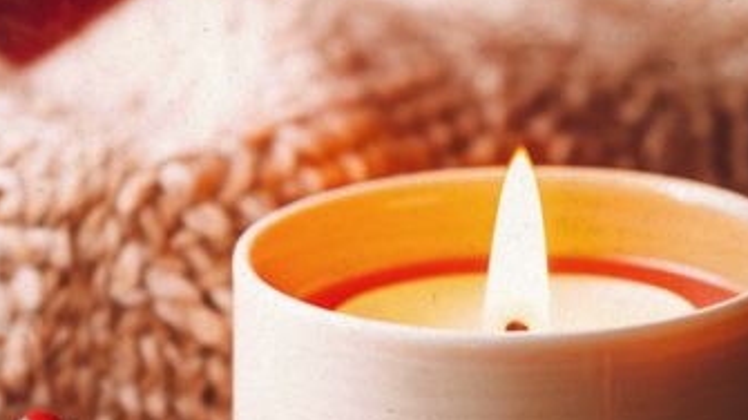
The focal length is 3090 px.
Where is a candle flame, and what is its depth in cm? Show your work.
Location: (519, 255)
Opposite edges: (514, 329), (523, 153)
Apparent size = sqrt((523 - 514)**2 + (329 - 153)**2) = 176 px
True size ~ 3.1 cm
Depth = focal length * true size / apparent size = 3090 * 3.1 / 176 = 54.4 cm
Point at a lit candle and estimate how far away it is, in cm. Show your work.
Location: (525, 282)
Opposite edges: (315, 296), (722, 282)
Apparent size = sqrt((722 - 315)**2 + (296 - 282)**2) = 407 px
True size ~ 7.3 cm
Depth = focal length * true size / apparent size = 3090 * 7.3 / 407 = 55.4 cm
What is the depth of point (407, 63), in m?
0.586
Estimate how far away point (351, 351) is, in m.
0.500
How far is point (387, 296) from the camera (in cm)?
56.3
